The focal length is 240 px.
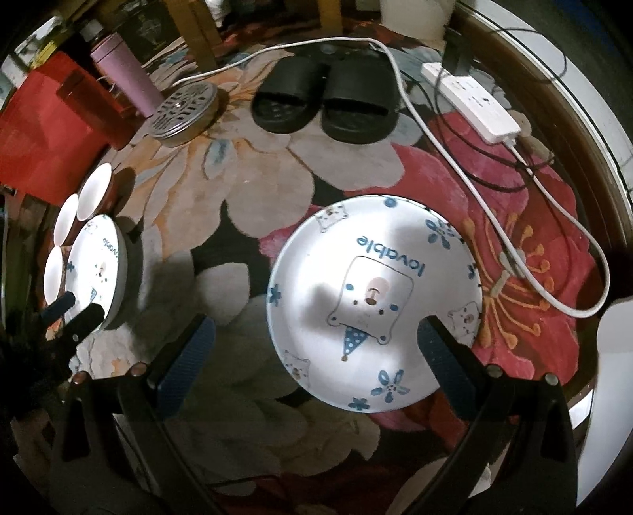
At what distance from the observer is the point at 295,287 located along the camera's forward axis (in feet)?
0.679

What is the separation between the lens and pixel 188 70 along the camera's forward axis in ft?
1.331

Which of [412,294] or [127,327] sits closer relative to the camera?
[412,294]

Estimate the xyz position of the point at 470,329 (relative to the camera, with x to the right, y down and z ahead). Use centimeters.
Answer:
(13.4, 6.5, 16.6)

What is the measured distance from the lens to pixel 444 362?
0.079 metres

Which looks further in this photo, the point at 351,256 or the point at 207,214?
the point at 207,214

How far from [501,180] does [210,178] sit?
1.299 ft

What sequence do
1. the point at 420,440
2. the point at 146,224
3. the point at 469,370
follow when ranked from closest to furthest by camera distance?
the point at 469,370
the point at 420,440
the point at 146,224

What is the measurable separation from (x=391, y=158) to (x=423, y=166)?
0.138 feet

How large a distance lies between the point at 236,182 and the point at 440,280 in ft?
0.844

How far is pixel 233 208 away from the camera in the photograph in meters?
0.279

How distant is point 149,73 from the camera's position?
1.530 ft

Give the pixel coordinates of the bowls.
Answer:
(95, 189)

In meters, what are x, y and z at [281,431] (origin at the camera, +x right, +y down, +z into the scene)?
(-0.032, 0.186, 0.202)

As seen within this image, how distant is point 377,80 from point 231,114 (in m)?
0.229

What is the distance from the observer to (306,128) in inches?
11.77

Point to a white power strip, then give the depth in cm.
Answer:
(470, 99), 25.7 cm

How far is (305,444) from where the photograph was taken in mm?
192

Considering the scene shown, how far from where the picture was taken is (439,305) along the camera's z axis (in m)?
0.193
